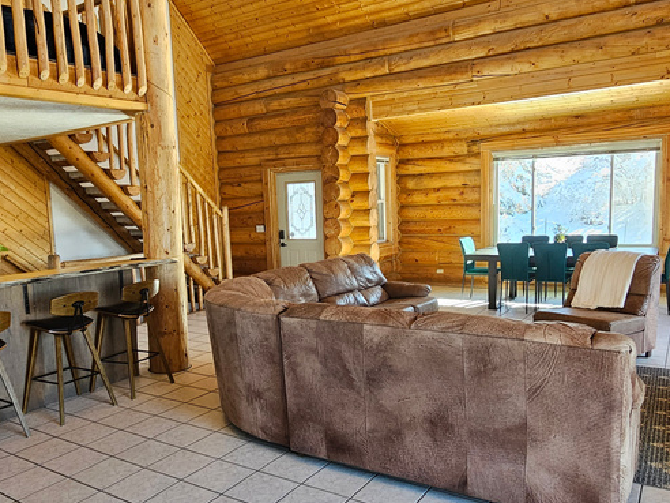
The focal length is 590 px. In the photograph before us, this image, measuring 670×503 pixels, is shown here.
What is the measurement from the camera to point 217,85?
9221 millimetres

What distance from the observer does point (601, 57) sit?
6302mm

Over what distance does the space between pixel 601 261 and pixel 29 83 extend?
460 centimetres

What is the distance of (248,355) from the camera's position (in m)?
3.34

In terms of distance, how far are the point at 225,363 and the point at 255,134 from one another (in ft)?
19.9

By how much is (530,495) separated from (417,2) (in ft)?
19.8

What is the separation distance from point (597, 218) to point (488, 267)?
87.4 inches

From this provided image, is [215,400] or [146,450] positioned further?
[215,400]

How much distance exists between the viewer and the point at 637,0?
6.15 metres

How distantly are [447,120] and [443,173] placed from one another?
888 mm

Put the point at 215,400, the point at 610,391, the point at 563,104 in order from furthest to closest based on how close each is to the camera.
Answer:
the point at 563,104
the point at 215,400
the point at 610,391

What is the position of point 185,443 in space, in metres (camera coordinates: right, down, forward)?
(-0.90, 1.15, 3.46)

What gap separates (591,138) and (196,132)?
5671 mm

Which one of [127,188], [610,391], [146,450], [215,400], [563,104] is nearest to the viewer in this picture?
[610,391]

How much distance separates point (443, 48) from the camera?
23.2ft

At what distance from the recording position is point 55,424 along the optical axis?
3777mm

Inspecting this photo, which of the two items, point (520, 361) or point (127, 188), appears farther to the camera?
point (127, 188)

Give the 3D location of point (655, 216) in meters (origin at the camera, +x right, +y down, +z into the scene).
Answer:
(4.24, -0.45, 8.32)

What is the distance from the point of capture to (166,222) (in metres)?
4.83

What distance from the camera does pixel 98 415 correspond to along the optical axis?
3954 mm

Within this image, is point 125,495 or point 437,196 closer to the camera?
point 125,495

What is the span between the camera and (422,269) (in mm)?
10036

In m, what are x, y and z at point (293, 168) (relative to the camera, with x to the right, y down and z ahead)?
(-0.64, -1.20, 8.78)
